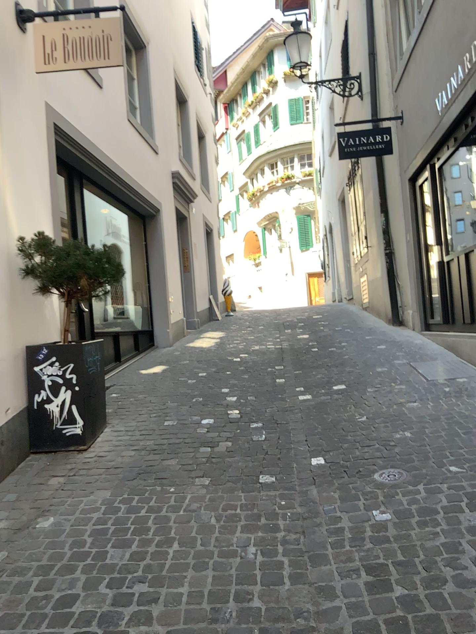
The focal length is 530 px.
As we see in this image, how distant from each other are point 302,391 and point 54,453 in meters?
2.21

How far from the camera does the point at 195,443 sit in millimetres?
3734

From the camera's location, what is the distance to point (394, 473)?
9.63 feet

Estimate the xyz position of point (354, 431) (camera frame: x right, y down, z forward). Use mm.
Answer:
(804, 807, 3707)

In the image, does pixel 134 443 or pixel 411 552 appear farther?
pixel 134 443

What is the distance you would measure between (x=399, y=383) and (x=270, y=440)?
5.28 feet

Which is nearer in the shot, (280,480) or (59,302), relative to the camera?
(280,480)

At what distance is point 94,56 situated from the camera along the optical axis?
4211 millimetres

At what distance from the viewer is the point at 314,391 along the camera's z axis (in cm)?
482

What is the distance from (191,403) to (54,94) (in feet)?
9.79

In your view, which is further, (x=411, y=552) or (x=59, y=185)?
(x=59, y=185)

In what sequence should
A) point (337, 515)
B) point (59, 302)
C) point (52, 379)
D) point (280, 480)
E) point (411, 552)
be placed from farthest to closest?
point (59, 302)
point (52, 379)
point (280, 480)
point (337, 515)
point (411, 552)

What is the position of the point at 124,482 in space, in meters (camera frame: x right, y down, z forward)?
(-0.67, 0.99, 3.12)

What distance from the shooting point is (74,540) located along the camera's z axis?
8.21ft

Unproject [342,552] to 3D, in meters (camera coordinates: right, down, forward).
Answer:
(0.44, 1.00, 2.25)

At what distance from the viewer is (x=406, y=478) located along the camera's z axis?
2855 millimetres

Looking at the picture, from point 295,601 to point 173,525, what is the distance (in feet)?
2.67

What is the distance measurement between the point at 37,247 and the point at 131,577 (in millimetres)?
2384

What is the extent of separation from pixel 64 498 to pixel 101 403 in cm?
116

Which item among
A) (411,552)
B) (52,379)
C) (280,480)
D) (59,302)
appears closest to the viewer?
(411,552)

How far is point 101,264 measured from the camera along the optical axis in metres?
3.94

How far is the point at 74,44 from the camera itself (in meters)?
4.20

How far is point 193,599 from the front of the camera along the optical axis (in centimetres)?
201
